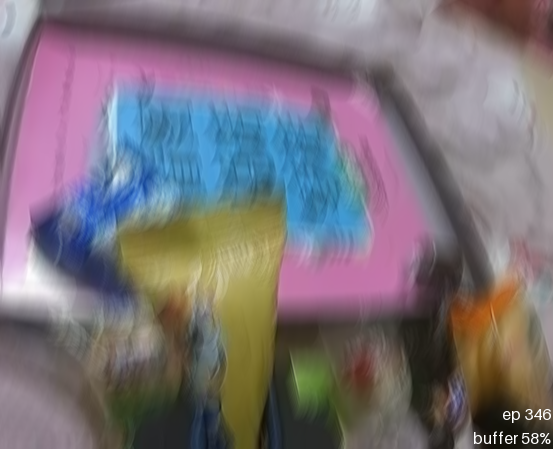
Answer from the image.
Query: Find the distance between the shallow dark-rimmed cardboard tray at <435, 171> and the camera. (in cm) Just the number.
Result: 34.6
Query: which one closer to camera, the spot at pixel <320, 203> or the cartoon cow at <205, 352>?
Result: cartoon cow at <205, 352>
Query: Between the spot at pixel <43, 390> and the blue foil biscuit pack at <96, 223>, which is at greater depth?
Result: blue foil biscuit pack at <96, 223>
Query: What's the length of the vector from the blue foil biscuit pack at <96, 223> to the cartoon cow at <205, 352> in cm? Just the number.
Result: 12.4
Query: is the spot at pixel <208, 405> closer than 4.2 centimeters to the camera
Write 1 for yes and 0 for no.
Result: 0
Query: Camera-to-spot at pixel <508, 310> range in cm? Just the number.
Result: 15.4
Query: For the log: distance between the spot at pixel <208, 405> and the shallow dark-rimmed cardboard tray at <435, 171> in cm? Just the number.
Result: 30.3
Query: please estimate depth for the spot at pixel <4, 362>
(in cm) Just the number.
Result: 15.5
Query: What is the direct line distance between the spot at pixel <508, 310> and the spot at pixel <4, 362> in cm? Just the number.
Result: 19.9
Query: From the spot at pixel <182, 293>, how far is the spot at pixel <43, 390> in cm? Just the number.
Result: 11.8
